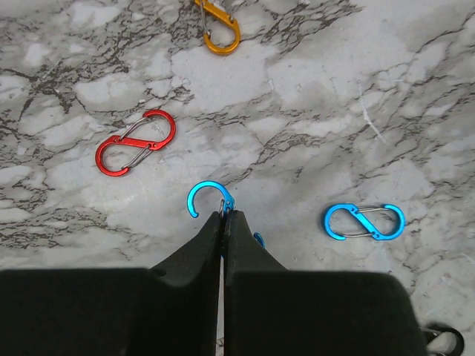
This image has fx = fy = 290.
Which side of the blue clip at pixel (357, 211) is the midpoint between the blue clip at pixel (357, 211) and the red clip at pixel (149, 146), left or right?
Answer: Left.
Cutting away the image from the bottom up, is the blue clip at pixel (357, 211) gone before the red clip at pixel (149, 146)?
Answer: Yes.
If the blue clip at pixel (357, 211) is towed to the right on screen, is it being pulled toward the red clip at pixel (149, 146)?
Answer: No.
